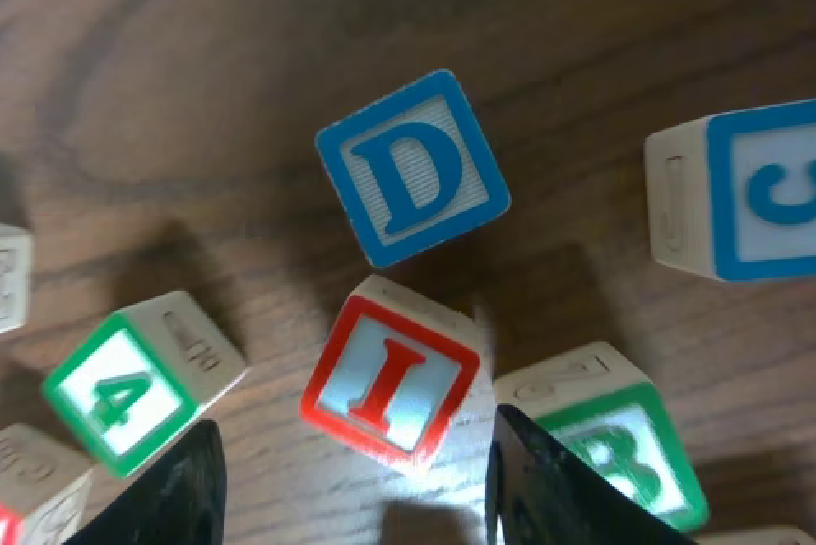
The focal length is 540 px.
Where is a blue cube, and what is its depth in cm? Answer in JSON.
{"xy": [762, 183], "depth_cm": 9.2}
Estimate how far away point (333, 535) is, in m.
0.149
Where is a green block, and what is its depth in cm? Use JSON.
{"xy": [117, 395], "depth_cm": 12.3}
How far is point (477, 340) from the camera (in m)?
0.124
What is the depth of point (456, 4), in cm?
12.9
